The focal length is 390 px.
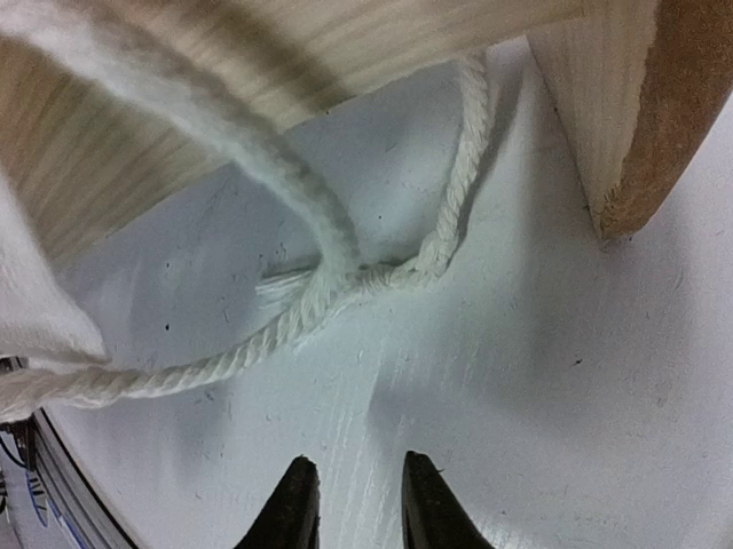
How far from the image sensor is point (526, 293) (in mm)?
105

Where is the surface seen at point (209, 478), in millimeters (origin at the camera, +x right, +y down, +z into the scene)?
(-72, 97, 163)

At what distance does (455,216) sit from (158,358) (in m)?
0.168

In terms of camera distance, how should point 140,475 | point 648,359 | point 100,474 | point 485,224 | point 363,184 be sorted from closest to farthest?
point 648,359 → point 485,224 → point 363,184 → point 140,475 → point 100,474

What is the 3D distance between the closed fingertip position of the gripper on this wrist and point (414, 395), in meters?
0.033

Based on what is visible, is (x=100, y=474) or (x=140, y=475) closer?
(x=140, y=475)

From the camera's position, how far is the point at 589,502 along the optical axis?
0.282 ft

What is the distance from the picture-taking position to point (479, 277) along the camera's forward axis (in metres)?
0.113

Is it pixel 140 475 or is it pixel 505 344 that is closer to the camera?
pixel 505 344

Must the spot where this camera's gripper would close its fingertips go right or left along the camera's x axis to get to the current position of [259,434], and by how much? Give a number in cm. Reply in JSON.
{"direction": "left", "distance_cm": 4.1}

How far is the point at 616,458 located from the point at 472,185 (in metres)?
0.092

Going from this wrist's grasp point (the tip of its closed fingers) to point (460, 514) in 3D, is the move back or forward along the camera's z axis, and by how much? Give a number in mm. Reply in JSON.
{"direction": "back", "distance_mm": 29}

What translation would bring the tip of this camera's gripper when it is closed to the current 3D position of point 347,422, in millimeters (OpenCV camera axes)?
(-4, -1, 35)

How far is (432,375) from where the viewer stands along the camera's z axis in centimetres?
11.6

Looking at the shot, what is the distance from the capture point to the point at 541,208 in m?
0.105

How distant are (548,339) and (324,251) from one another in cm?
8.1

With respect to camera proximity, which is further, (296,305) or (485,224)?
(296,305)

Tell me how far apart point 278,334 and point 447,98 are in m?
0.107

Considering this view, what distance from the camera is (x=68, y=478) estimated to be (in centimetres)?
24.9

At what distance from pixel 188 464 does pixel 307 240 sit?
0.429ft

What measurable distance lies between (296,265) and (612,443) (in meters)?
0.123

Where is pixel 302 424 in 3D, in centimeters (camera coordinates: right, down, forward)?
(-2.1, 5.6, 13.9)

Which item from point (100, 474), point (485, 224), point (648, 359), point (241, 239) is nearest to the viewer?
point (648, 359)

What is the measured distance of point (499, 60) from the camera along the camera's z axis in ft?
0.379

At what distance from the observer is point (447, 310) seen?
0.117 metres

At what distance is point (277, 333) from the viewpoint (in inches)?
5.87

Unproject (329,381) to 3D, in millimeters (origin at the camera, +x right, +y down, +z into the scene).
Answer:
(-10, 37, 135)
